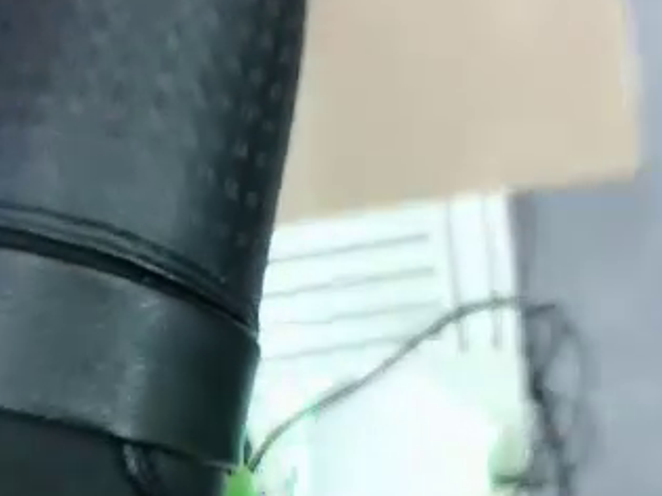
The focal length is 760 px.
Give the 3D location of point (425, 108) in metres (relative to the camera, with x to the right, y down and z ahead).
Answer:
(0.054, -0.078, 0.422)

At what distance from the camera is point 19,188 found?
8.6cm

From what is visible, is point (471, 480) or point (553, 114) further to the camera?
point (471, 480)

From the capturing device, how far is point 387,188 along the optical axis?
1.451 ft

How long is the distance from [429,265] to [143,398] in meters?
0.533

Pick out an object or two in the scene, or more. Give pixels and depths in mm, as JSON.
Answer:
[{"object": "held shoe", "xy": [93, 164], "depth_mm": 88}]

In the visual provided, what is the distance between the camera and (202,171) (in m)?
0.095

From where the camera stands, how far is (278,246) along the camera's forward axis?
0.613 meters

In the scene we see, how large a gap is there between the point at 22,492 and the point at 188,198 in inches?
1.62

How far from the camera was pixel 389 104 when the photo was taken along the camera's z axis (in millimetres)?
423

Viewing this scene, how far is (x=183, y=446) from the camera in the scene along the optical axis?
0.297 feet

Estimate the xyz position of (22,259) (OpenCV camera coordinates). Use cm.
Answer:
(-3.6, 0.1, 8.5)

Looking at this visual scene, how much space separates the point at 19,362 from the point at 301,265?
536 mm

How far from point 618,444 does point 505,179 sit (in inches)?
52.09

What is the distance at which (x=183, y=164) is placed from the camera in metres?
0.093

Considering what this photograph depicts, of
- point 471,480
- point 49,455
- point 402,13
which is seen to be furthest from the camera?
point 471,480

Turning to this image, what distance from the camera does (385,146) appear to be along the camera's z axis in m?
0.433

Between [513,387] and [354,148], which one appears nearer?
[354,148]
